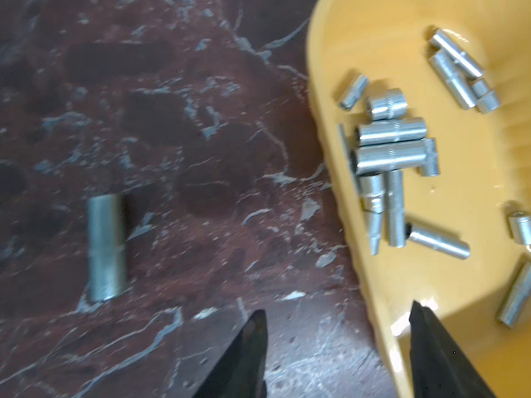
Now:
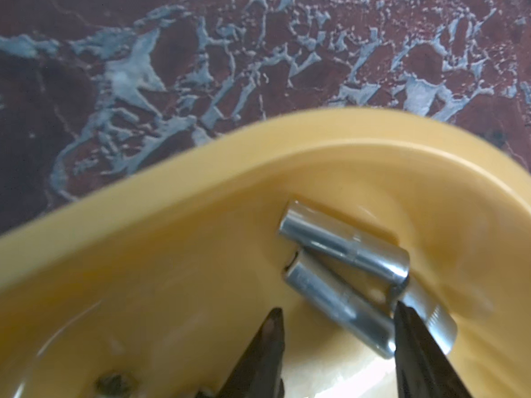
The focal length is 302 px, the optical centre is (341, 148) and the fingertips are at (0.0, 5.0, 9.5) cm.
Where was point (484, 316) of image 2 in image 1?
[520, 81]
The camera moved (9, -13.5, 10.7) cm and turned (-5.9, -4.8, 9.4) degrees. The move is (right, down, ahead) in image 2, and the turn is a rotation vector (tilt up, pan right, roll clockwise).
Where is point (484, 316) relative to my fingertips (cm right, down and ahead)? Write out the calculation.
Match in image 1: (520, 81)
Lens distortion: small
With the camera's turn undone = (520, 81) rotated by (5.9, 4.8, -9.4) degrees = (546, 9)
Parallax in y = 9 − 316 = -307 px
Pixels from centre = 9 − 148 = -139 px
Depth = (focal length × move down − pixels from centre × move ahead) ÷ parallax = (302 × (-13.5) − (-139) × 10.7) ÷ (-307) = (-4077 − (-1487.3)) ÷ (-307) = -2589.7 ÷ (-307) = 8.4 cm
Right of the camera ≈ 4.0 cm
Down from the camera ≈ 4.4 cm
From the fingertips = (right, down, depth) − fingertips = (4.0, 4.4, 8.4) − (0.0, 5.0, 9.5) = (4.0, -0.6, -1.1) cm
Between the fingers? maybe
